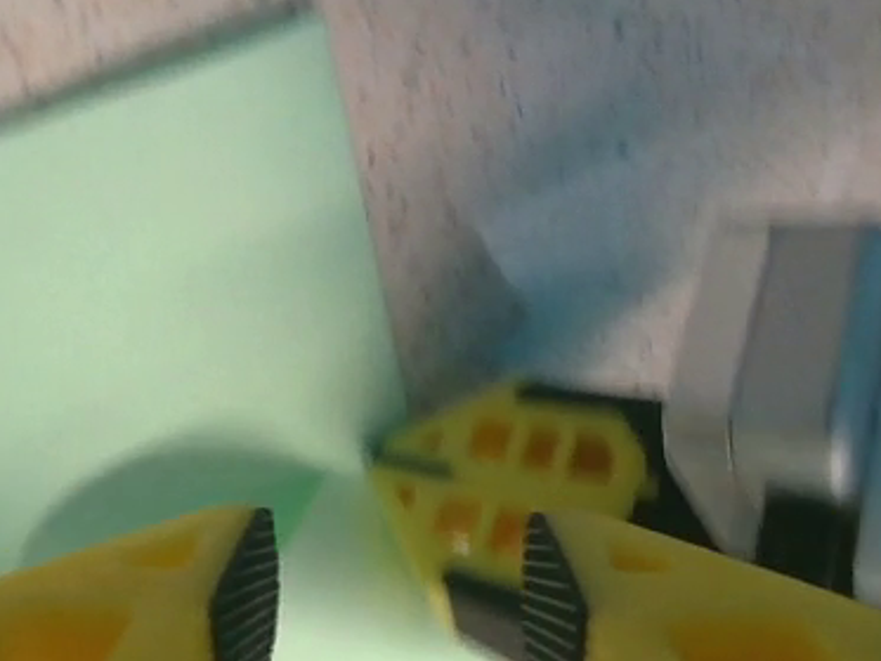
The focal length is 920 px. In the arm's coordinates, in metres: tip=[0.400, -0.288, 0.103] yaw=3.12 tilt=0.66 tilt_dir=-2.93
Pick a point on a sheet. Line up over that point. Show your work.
Sheet: pixel (107, 308)
Spot straight below the gripper: (93, 273)
Gap right in the picture: about 0.002 m
Gap up in the picture: about -0.008 m
Picture right, in the arm's axes = (cos(yaw), sin(yaw)) = (cos(3.12), sin(3.12)) = (-1.000, 0.022)
Picture up, in the arm's axes = (-sin(yaw), cos(yaw)) = (-0.022, -1.000)
Move = gap right * picture right + gap up * picture up = 0.002 * (-1.000, 0.022) + (-0.008) * (-0.022, -1.000) = (-0.002, 0.008) m
Goal = tip + move = (0.400, -0.288) + (-0.002, 0.008) = (0.398, -0.280) m
Length of the move = sqrt((-0.002)^2 + 0.008^2) = 0.008 m
Lined up already (within 0.02 m)? 0.008 < 0.02, so yes
